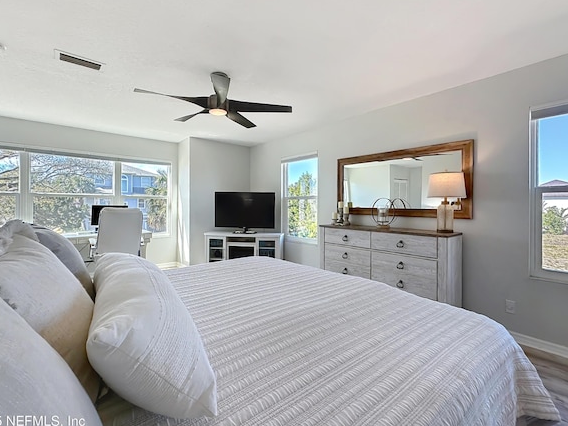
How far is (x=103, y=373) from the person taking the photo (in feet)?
2.07

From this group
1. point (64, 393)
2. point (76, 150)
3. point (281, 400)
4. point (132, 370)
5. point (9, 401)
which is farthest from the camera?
point (76, 150)

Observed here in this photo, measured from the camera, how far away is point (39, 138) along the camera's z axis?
4229 millimetres

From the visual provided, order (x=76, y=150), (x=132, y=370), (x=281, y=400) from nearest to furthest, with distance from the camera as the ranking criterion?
1. (x=132, y=370)
2. (x=281, y=400)
3. (x=76, y=150)

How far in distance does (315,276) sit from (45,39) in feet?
8.90

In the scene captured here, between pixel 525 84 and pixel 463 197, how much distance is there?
112 cm

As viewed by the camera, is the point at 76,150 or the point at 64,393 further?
the point at 76,150

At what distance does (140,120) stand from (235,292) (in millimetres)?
3563

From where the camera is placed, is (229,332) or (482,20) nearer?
(229,332)

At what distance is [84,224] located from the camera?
4.72 metres

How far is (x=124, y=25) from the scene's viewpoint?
6.41ft

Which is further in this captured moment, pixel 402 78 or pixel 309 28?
pixel 402 78

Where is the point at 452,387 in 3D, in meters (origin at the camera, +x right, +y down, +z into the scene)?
(0.52, 0.53, 0.89)

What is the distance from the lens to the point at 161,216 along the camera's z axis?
18.2 ft

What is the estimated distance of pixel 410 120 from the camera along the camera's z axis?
337 cm

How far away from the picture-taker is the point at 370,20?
1.90 meters

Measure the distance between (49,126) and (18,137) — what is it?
0.42m

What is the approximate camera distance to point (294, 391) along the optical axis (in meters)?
0.83

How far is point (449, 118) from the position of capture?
304 cm

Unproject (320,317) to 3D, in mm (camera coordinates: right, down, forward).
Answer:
(165, 473, 1309)

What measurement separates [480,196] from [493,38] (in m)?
1.42

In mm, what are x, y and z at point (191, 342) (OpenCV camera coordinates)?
(-254, 354, 787)

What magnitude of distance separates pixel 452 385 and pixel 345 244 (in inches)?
106
